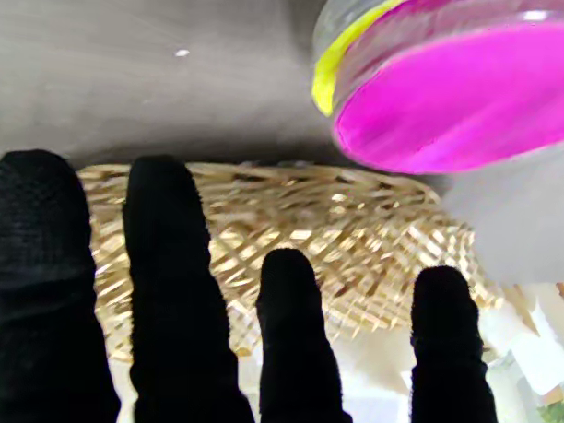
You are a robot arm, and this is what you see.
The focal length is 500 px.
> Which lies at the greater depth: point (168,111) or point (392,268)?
point (392,268)
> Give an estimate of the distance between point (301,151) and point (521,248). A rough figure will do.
0.38 m
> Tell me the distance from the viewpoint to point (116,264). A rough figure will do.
0.21 m
